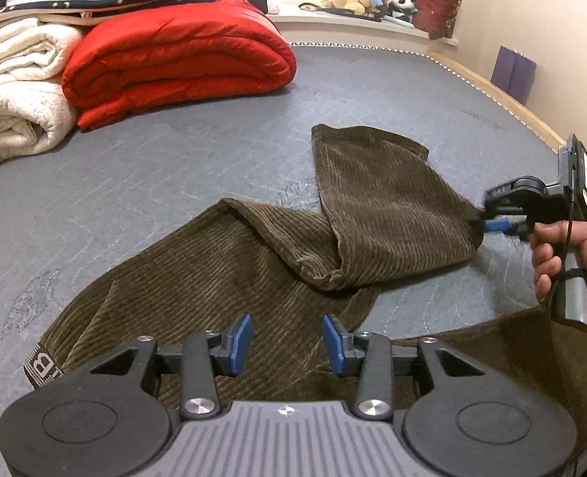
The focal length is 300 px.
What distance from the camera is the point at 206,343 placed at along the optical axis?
0.10m

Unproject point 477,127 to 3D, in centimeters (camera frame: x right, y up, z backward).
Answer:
(55.1, 34.0, -71.9)

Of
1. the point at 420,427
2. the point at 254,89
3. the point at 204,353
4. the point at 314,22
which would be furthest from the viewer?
the point at 314,22

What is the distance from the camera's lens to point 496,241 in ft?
1.35

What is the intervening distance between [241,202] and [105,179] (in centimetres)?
31.4

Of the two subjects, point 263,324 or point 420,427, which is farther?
point 263,324

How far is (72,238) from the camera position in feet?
1.25

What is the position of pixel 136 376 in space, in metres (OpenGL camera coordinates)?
(-0.044, -0.038, -0.068)

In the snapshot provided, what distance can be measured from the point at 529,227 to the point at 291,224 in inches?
12.45

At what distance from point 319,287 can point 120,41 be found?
674 millimetres

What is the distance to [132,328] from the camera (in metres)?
0.28

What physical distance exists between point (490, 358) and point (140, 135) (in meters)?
0.77

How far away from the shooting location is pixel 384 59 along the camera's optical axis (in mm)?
1085

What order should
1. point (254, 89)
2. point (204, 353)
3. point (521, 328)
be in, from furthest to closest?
point (254, 89) → point (521, 328) → point (204, 353)

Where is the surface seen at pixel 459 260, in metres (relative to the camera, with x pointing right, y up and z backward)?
(0.229, -0.027, -0.362)

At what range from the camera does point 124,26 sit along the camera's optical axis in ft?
1.61

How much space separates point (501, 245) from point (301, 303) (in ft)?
1.18

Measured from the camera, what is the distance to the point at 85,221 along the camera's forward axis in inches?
16.01

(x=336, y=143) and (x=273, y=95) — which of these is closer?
(x=336, y=143)

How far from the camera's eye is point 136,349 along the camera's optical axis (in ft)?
0.27

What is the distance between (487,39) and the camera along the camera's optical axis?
3.689 ft

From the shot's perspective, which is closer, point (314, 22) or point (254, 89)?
point (254, 89)

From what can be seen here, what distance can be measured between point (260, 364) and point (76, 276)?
293mm
